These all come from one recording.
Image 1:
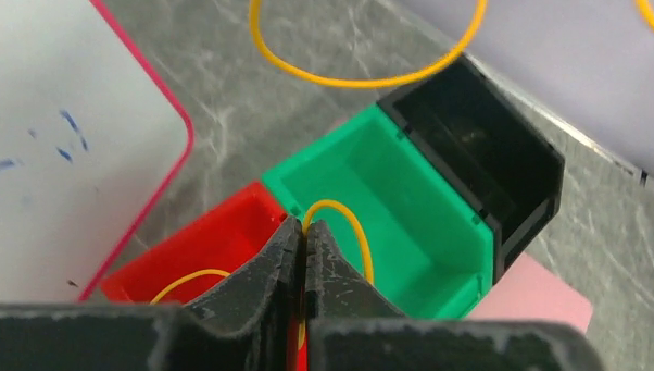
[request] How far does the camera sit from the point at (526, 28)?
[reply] 54.7cm
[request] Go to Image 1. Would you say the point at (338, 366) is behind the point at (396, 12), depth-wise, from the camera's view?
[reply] no
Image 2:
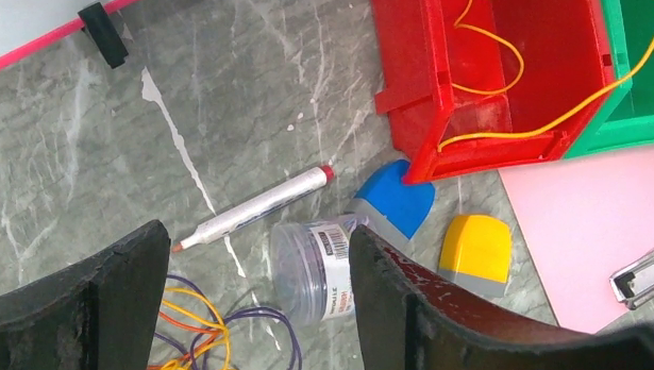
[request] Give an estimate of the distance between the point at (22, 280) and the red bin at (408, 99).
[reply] 24.7cm
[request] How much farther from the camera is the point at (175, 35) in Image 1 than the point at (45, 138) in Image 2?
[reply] 20.4cm
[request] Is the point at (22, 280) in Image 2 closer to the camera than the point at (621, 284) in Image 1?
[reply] yes
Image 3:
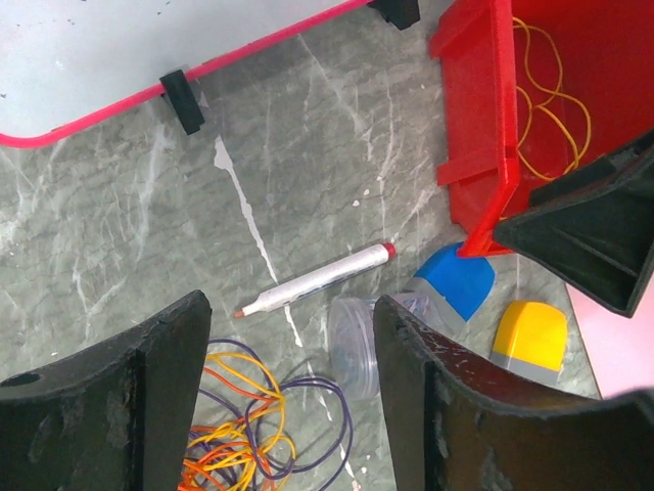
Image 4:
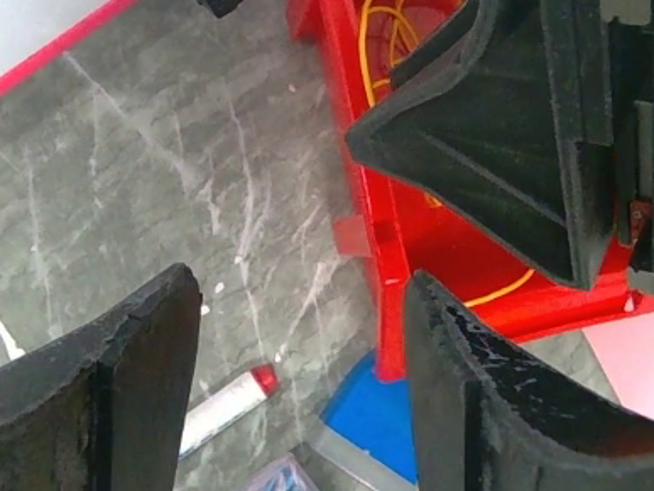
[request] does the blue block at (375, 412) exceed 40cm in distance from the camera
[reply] no
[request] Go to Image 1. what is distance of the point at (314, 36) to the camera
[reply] 50.4cm
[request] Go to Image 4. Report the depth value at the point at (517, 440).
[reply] 6.5cm
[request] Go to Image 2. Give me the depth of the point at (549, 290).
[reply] 36.5cm
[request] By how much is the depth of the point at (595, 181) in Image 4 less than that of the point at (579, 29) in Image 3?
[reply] 17.3cm
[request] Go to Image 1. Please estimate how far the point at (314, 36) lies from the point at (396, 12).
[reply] 12.0cm
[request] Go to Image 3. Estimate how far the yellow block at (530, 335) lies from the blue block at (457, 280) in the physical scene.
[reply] 6.7cm
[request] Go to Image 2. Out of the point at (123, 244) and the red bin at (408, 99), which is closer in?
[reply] the point at (123, 244)
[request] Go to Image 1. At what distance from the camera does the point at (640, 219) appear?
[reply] 52.6cm
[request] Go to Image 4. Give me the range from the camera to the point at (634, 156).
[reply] 14.3cm
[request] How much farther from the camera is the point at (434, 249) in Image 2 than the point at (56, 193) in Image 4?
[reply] 4.7cm
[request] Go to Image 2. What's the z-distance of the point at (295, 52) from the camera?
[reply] 30.5cm
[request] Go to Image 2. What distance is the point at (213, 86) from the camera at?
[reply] 28.5cm
